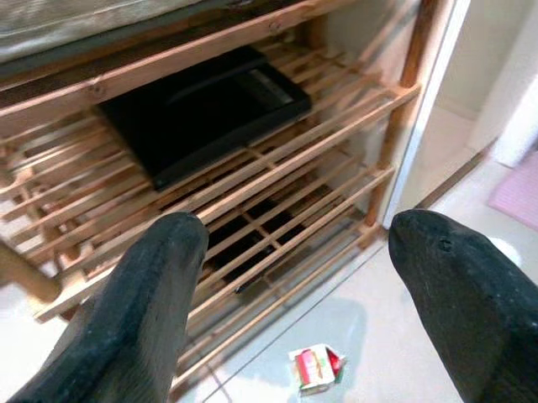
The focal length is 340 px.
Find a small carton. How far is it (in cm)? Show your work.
Location: (316, 364)
Edges: (294, 374), (344, 360)
Span in the image = sqrt((344 - 294)^2 + (374 - 360)^2) = 52 px
True span: about 10.5 cm
Distance = focal length * true span / span in the image = 340 * 10.5 / 52 = 68.7 cm
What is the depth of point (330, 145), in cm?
48.2
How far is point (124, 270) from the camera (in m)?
0.07
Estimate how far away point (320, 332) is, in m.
0.75
